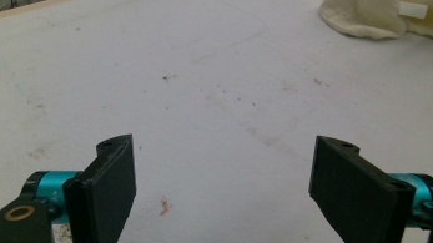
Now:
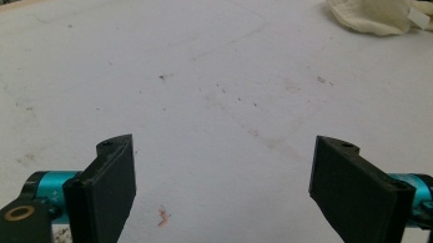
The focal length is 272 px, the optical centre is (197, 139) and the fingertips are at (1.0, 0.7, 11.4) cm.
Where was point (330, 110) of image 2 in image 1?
[325, 110]
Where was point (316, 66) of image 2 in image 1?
[313, 69]
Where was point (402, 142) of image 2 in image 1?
[396, 142]
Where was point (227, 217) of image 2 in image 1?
[225, 208]
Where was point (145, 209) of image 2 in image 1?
[148, 200]
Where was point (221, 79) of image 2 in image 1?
[222, 80]
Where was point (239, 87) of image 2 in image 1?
[239, 87]
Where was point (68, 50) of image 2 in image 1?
[76, 51]
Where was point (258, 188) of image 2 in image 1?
[255, 182]
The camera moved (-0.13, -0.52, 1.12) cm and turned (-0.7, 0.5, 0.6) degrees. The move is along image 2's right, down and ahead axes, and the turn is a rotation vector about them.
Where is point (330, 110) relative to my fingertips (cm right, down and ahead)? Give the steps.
Match in image 1: (325, 110)
Lens distortion: small
Corrected for the turn = (325, 110) rotated by (0.7, -0.5, -0.6) degrees = (322, 105)
Parallax in x = 322 - 330 = -8 px, too small to triangulate
Estimated depth ≈ 22.4 cm
Right of the camera = (x - centre x) × depth / focal length = (330 - 197) × 22.4 / 272 = 11.0 cm
Down from the camera = (y - centre y) × depth / focal length = (110 - 139) × 22.4 / 272 = -2.4 cm
From the fingertips = (right, down, depth) - fingertips = (11.0, -2.4, 22.4) - (1.0, 0.7, 11.4) = (10.0, -3.1, 11.0) cm
Would the fingertips close on that exact spot? no
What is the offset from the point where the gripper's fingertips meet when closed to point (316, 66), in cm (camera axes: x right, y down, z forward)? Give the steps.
Match in image 1: (313, 69)
Lens distortion: small
Corrected for the turn = (313, 69) rotated by (0.7, -0.5, -0.6) degrees = (310, 65)
Parallax in x = 310 - 316 = -6 px, too small to triangulate
Estimated depth ≈ 26.5 cm
Right of the camera = (x - centre x) × depth / focal length = (316 - 197) × 26.5 / 272 = 11.6 cm
Down from the camera = (y - centre y) × depth / focal length = (66 - 139) × 26.5 / 272 = -7.1 cm
From the fingertips = (right, down, depth) - fingertips = (11.6, -7.1, 26.5) - (1.0, 0.7, 11.4) = (10.6, -7.8, 15.1) cm
Would the fingertips close on that exact spot? no
